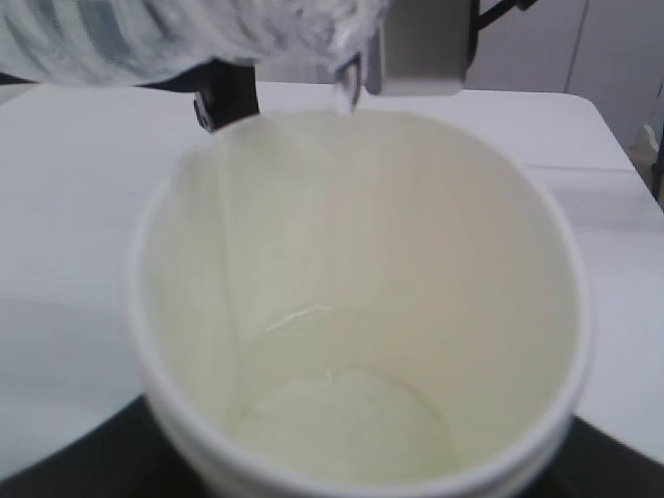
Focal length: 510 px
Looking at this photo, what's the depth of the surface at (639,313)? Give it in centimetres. Around 25.8 centimetres.
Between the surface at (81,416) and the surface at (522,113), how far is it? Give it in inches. Straight line: 17.2 inches.
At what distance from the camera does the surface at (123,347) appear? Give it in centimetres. Maybe 24.6 centimetres.
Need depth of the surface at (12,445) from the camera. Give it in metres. About 0.202 metres.
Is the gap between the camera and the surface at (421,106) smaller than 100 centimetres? yep
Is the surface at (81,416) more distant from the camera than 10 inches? nope
